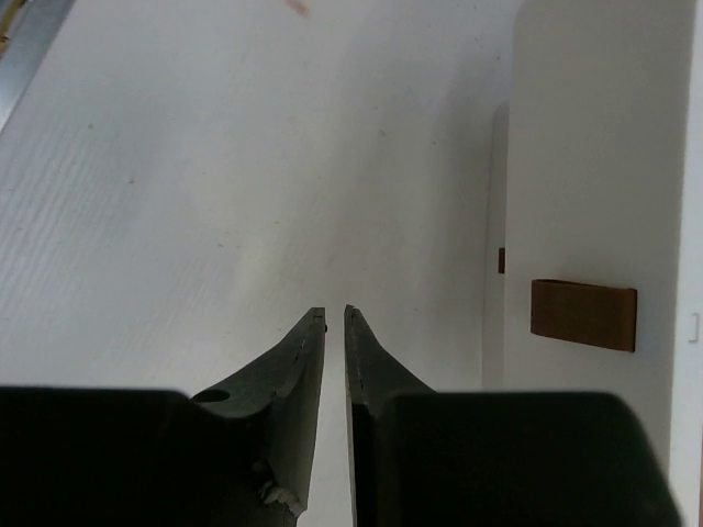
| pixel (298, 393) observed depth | 9.0 cm. |
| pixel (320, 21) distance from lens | 29.7 cm. |
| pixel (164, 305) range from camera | 27.7 cm. |
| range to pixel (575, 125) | 15.3 cm. |
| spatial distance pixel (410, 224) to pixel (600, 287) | 20.2 cm. |
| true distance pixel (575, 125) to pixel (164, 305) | 24.8 cm. |
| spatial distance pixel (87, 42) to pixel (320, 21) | 14.7 cm. |
